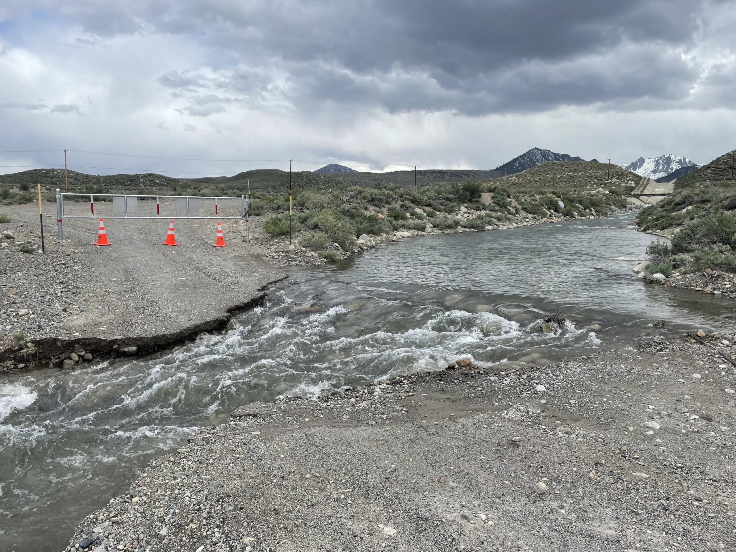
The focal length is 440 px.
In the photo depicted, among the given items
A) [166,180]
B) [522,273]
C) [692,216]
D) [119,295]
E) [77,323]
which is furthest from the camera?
[166,180]

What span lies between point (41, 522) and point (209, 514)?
1687mm

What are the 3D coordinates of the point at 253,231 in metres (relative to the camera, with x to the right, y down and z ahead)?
(-5.03, -1.93, 19.47)

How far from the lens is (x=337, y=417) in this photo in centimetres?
559

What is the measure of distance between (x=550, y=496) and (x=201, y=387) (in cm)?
494

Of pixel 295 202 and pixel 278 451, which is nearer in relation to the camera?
pixel 278 451

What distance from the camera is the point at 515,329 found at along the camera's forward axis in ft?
28.5

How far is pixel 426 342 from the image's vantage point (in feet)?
27.1

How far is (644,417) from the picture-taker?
16.6 ft

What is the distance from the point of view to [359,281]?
1321cm

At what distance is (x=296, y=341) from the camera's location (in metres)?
8.49

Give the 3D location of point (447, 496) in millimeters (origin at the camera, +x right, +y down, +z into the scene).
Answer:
(686, 1901, 3812)

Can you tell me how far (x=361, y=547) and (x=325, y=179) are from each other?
260 feet

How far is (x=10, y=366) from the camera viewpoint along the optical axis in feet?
22.7

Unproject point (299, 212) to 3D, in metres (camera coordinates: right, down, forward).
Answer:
(-3.53, -3.30, 22.91)

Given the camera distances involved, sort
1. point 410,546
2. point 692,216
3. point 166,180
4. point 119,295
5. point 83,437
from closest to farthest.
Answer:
point 410,546 < point 83,437 < point 119,295 < point 692,216 < point 166,180

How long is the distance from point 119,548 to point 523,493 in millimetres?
3301

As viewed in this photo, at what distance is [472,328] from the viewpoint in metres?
8.91

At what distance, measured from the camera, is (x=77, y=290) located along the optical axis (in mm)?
10055

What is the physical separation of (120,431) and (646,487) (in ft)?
18.8

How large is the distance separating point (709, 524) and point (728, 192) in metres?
25.6

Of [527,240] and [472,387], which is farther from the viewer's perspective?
[527,240]

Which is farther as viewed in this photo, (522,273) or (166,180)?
(166,180)
